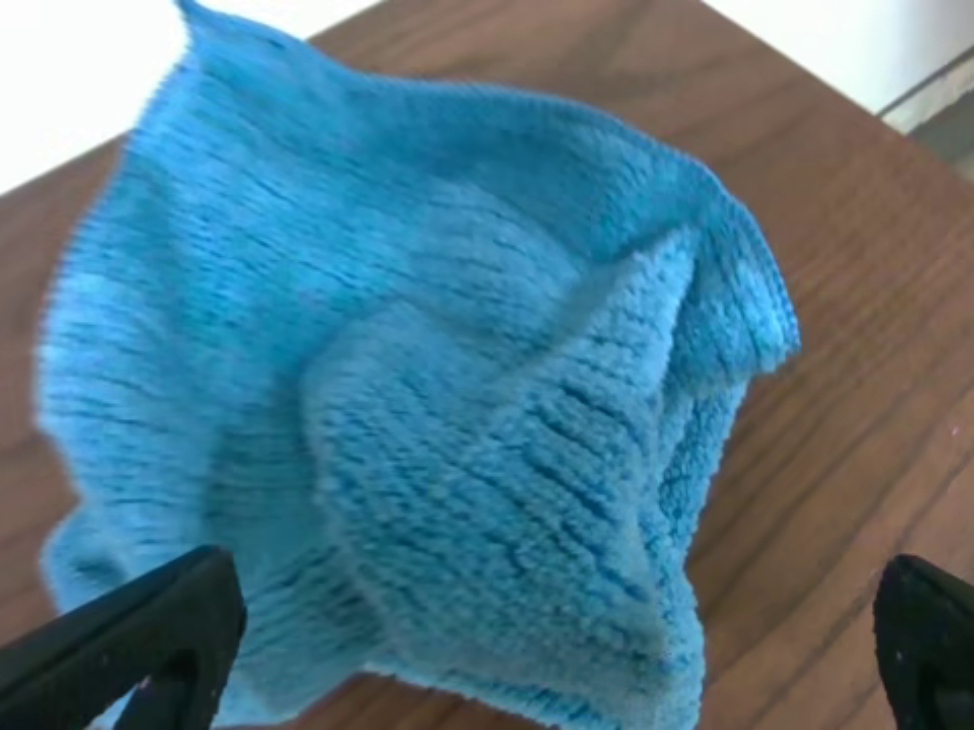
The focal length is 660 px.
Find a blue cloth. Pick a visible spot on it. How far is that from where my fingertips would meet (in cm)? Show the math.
Where the fingertips would meet: at (550, 603), depth: about 9.5 cm
Blue cloth: at (421, 311), depth: about 15.7 cm
Ahead = object depth - fingertip depth = 15.7 - 9.5 = 6.2 cm
Right of the fingertips: about -3.1 cm
Down from the fingertips: about -4.7 cm
Straight-line distance = sqrt(ahead^2 + right^2 + down^2) = sqrt(6.2^2 + (-3.1)^2 + (-4.7)^2) = 8.4 cm
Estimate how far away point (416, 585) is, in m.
0.110
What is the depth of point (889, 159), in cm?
21.4
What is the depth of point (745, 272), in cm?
14.1
